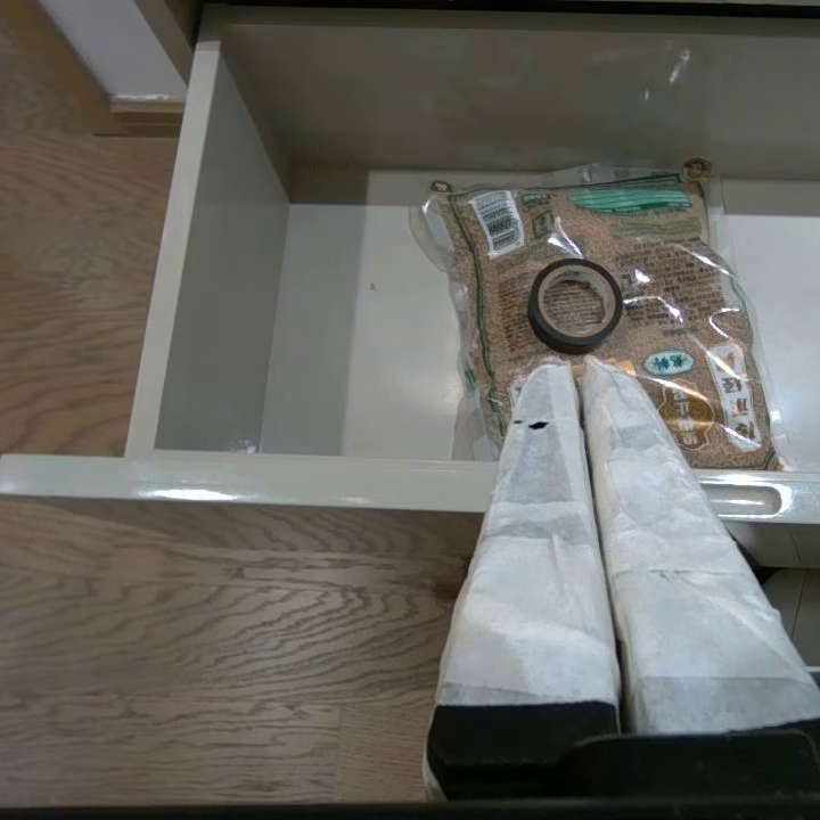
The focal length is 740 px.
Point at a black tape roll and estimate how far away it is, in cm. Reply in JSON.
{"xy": [563, 339], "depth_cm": 49.4}
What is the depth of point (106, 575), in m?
0.89
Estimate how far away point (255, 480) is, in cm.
31.5
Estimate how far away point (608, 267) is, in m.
0.53
